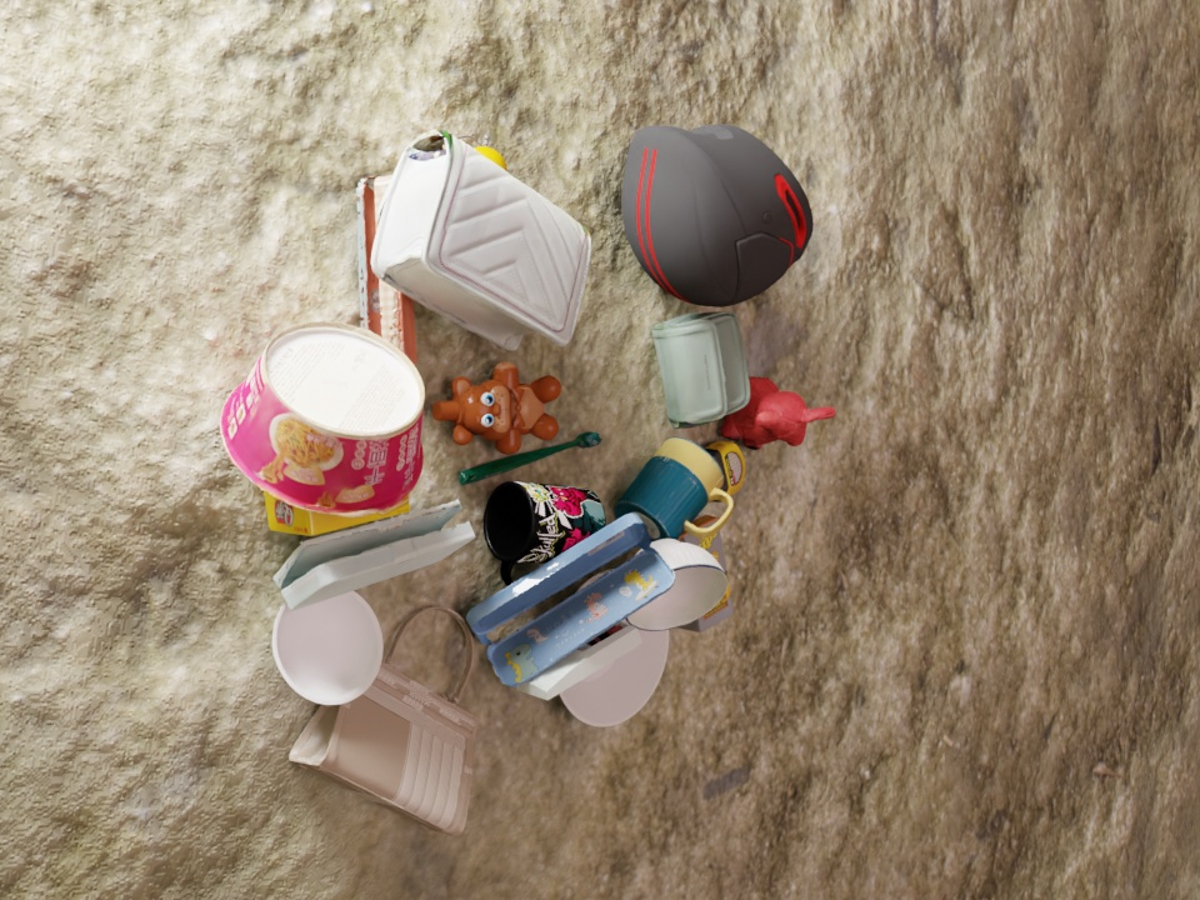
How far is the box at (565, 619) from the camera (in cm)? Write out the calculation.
Edges: (486, 659), (658, 555)
Real span ≈ 20.3 cm
Apparent span = √((658 − 486)² + (659 − 555)²) = 201 px
Focal length ≈ 1150 px
Distance from the camera = focal length × real span / apparent span = 1150 × 20.3 / 201 = 116.1 cm
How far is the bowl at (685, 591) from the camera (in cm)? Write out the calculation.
Edges: (627, 620), (723, 567)
Real span ≈ 12.0 cm
Apparent span = √((723 − 627)² + (620 − 567)²) = 110 px
Distance from the camera = focal length × real span / apparent span = 1150 × 12.0 / 110 = 125.5 cm
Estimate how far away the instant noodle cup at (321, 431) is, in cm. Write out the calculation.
Edges: (219, 422), (422, 422)
Real span ≈ 17.1 cm
Apparent span = 422 − 219 = 203 px
Distance from the camera = focal length × real span / apparent span = 1150 × 17.1 / 203 = 96.9 cm
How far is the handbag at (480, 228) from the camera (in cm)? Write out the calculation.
Edges: (383, 192), (582, 299)
Real span ≈ 20.9 cm
Apparent span = √((582 − 383)² + (299 − 192)²) = 226 px
Distance from the camera = focal length × real span / apparent span = 1150 × 20.9 / 226 = 106.3 cm
